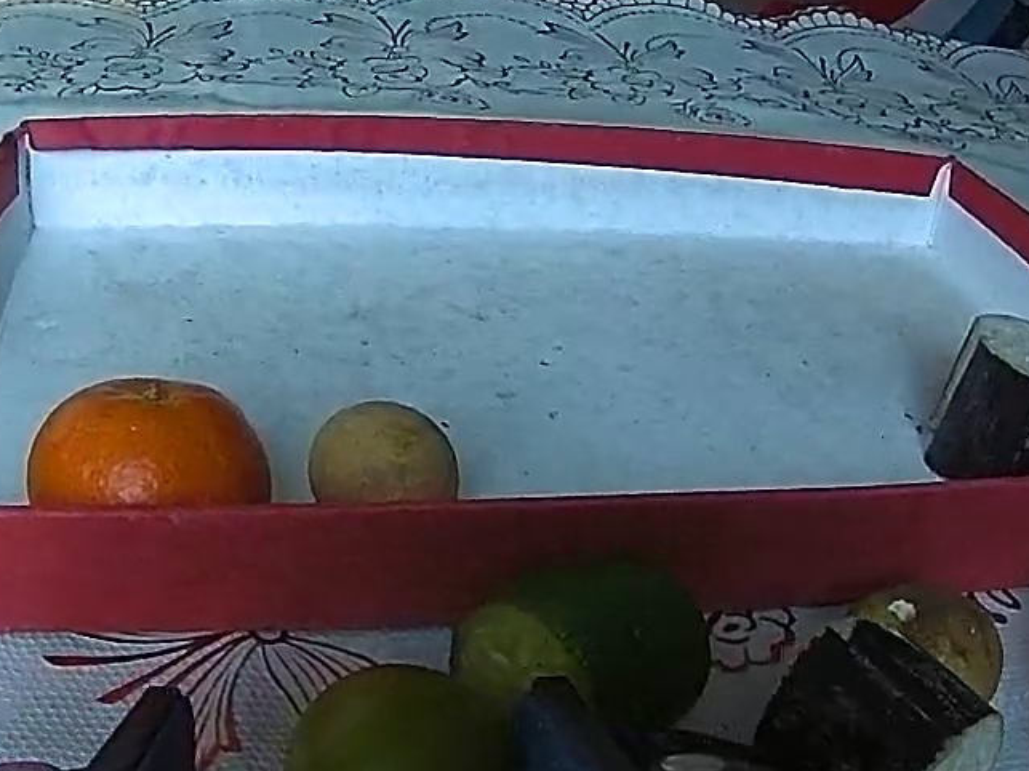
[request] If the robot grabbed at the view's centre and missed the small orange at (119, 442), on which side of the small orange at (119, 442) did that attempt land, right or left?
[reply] right
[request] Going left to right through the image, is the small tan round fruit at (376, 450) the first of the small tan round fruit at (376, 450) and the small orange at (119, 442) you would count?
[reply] no
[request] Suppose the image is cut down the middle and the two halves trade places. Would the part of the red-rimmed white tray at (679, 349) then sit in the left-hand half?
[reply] yes
